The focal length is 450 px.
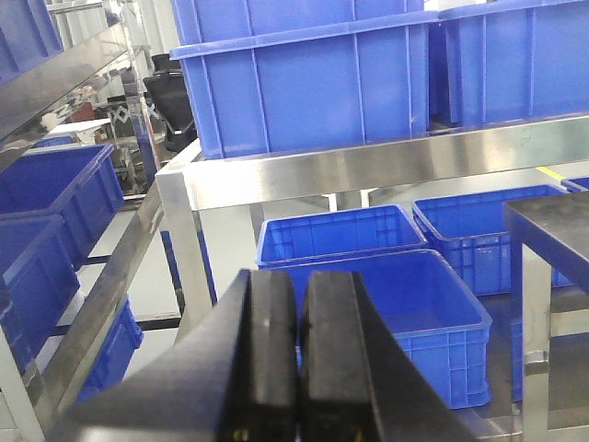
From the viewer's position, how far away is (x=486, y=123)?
0.632 meters

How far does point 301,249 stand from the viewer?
1405 mm

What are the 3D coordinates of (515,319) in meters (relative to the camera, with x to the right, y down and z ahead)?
(0.319, 0.166, 0.635)

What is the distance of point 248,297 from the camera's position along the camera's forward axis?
0.101 m

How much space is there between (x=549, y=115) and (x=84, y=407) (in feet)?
2.371

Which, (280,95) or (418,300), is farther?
(418,300)

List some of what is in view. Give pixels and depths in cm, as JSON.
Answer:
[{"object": "steel shelf rack", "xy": [303, 166], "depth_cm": 59.6}]

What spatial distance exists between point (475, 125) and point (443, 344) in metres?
0.376

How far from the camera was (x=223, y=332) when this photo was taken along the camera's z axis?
84 mm

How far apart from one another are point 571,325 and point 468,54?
1.305ft

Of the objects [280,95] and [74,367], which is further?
[74,367]

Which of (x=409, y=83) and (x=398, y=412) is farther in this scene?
(x=409, y=83)

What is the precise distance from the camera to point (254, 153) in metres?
0.654

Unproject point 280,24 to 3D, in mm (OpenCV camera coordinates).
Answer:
(-7, -230, 602)

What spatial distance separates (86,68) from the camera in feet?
3.153

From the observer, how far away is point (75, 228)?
1018mm

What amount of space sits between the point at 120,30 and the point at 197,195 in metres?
0.734

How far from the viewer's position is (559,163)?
23.41 inches
